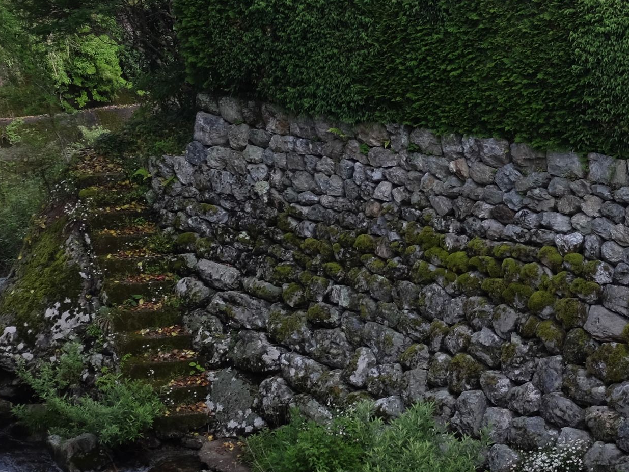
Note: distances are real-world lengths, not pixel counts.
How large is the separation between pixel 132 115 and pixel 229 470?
24.6ft

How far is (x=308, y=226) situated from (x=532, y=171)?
3327 millimetres

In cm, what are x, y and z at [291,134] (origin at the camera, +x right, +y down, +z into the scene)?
(-29, -128, 1352)

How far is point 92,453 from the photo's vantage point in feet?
40.7

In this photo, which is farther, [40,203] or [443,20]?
[40,203]

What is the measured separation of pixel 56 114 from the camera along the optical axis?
21796 mm

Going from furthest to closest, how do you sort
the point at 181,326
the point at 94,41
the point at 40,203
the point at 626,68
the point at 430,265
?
the point at 94,41
the point at 40,203
the point at 181,326
the point at 430,265
the point at 626,68

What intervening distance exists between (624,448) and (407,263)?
10.9ft

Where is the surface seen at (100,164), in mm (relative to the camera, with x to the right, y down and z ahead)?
(-3114, -1055, 15934)

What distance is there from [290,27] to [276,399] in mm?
4459

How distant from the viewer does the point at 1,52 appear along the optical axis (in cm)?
2937

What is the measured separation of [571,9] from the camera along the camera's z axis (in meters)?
10.3

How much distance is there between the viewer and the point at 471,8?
440 inches

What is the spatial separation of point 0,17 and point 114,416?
1507 centimetres

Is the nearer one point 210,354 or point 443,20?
point 443,20

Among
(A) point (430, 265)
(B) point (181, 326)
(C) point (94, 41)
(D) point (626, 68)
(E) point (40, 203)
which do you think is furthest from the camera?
(C) point (94, 41)

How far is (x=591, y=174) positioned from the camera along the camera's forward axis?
33.9 feet

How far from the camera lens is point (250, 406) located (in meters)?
12.9

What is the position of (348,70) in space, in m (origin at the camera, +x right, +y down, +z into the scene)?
(0.40, -1.94, 12.48)

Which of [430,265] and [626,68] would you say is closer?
[626,68]

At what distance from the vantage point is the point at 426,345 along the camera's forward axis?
455 inches

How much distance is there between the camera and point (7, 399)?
46.4ft

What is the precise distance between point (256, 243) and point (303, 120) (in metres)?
1.68
